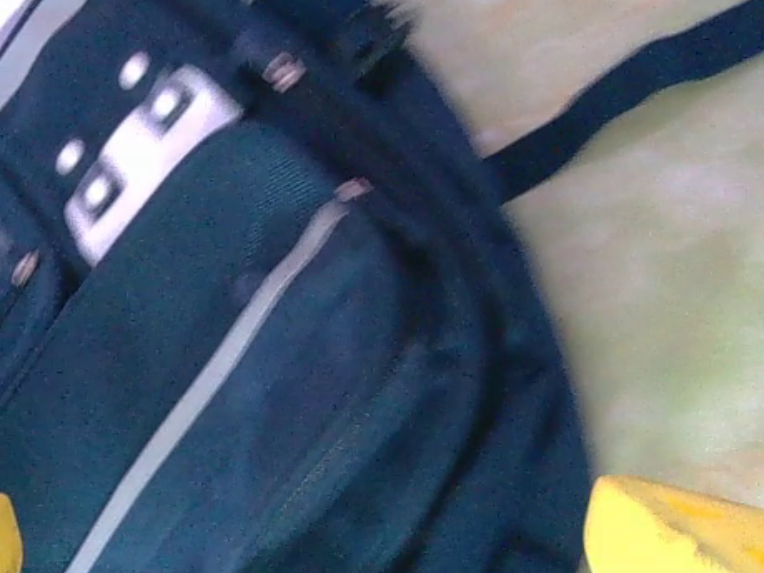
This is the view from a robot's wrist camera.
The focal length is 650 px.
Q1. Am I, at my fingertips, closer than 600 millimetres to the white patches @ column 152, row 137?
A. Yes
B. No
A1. A. Yes

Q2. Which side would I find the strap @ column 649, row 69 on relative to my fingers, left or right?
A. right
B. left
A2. A. right

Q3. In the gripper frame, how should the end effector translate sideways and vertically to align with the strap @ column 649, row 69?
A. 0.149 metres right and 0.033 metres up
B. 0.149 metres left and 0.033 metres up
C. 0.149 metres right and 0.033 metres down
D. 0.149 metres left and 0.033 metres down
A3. A. 0.149 metres right and 0.033 metres up

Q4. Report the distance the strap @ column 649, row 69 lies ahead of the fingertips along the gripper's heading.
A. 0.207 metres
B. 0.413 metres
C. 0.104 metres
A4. A. 0.207 metres

